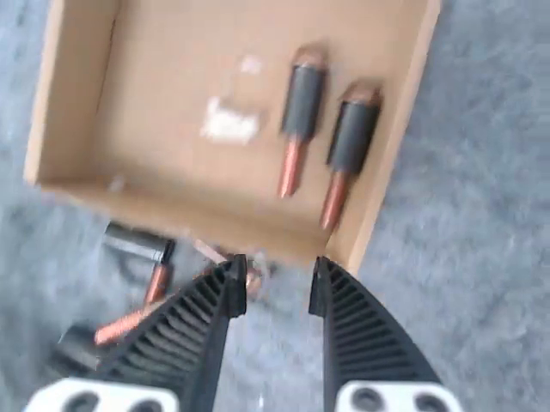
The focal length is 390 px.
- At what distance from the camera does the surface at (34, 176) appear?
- 17.0 centimeters or so.
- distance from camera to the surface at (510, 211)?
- About 20.2 centimeters from the camera.
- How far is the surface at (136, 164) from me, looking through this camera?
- Looks like 20.6 centimeters.
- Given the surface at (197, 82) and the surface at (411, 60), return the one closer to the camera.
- That's the surface at (411, 60).
